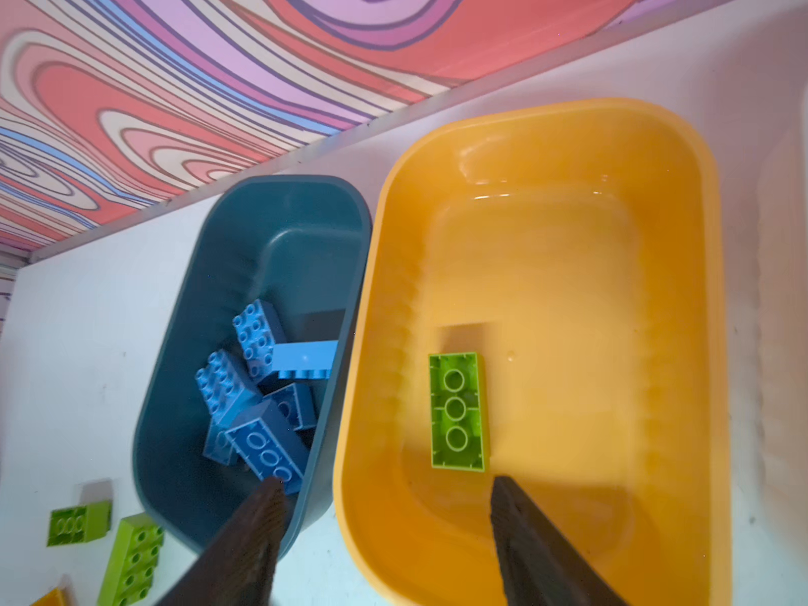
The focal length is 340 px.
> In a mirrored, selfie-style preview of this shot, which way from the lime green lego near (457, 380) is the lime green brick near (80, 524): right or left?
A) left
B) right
B
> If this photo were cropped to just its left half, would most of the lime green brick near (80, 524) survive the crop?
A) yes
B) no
A
